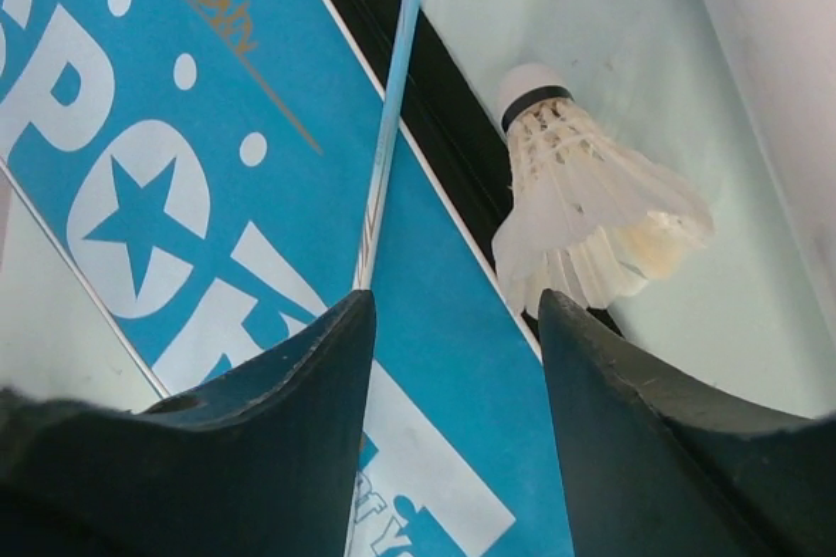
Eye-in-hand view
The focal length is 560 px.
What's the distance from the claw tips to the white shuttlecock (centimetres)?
4.5 centimeters
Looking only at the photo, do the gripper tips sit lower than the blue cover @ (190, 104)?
yes
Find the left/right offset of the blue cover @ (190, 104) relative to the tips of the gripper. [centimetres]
13.2 centimeters to the left
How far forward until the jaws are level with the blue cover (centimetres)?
14.3 centimeters
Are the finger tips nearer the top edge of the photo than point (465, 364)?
yes
